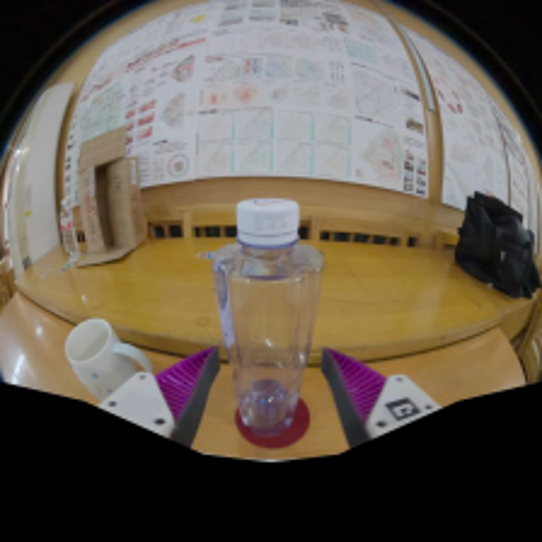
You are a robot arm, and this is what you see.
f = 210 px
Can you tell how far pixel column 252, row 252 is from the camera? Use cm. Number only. 10.1
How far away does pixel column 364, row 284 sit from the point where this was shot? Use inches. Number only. 16.2
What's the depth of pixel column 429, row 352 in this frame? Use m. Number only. 0.274
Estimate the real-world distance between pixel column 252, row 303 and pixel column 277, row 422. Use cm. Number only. 14.6
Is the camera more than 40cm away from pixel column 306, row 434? no
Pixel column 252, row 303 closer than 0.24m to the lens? yes
